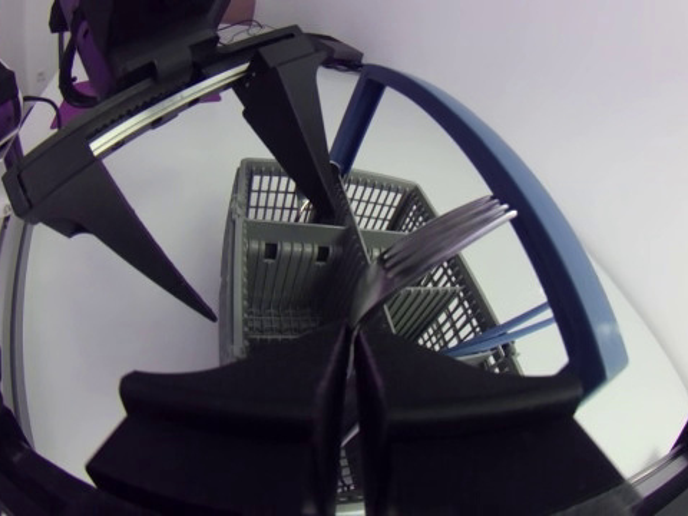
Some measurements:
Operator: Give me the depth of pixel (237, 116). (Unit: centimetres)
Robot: 51.4 cm
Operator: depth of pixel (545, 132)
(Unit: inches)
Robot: 22.8 in
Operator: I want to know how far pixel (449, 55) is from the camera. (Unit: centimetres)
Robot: 71.5 cm
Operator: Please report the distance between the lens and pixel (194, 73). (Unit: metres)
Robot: 0.118 m
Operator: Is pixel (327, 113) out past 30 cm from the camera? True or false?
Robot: True
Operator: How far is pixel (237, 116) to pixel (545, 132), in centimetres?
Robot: 63.7 cm
